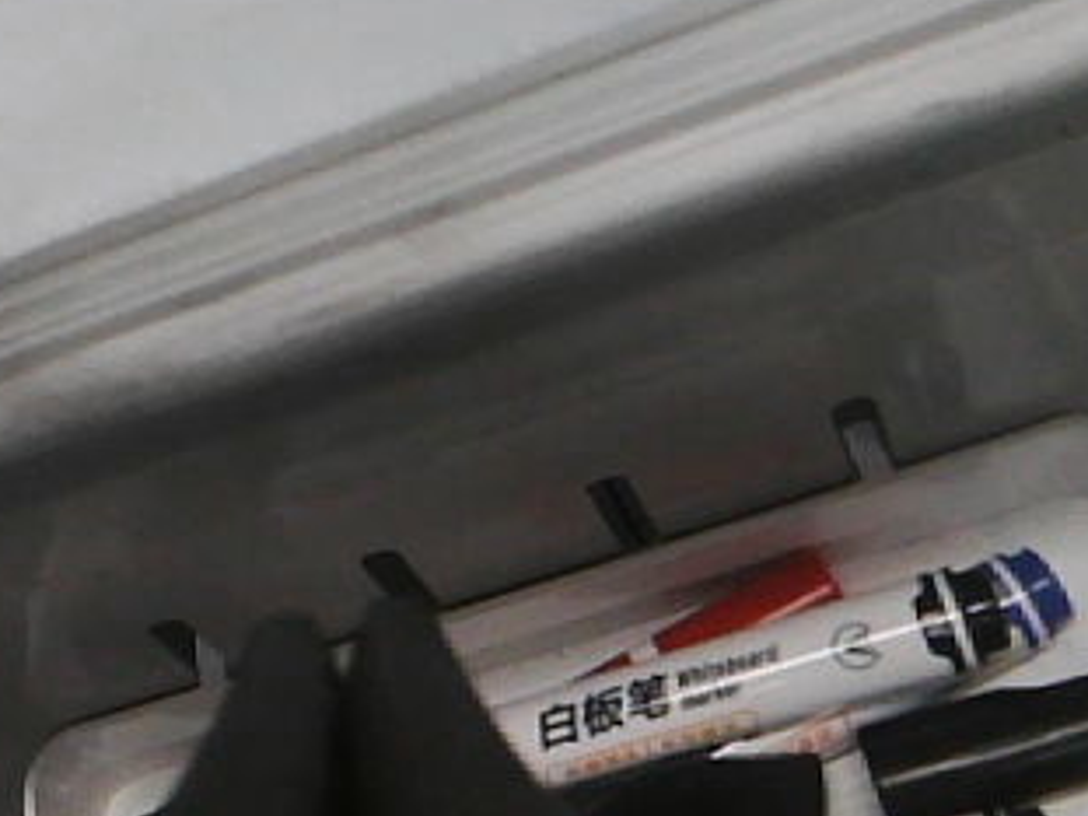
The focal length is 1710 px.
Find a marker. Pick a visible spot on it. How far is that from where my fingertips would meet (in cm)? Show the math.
Where the fingertips would meet: at (362, 740), depth ≈ 11.7 cm
Marker: at (918, 635), depth ≈ 27.4 cm
Ahead = object depth - fingertip depth = 27.4 - 11.7 = 15.7 cm
Right of the fingertips ≈ 8.9 cm
Down from the fingertips ≈ 2.6 cm
Distance = sqrt(ahead^2 + right^2 + down^2) = sqrt(15.7^2 + 8.9^2 + 2.6^2) = 18.2 cm
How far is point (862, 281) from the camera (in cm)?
23.9
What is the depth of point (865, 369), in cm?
25.9
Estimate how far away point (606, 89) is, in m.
0.16
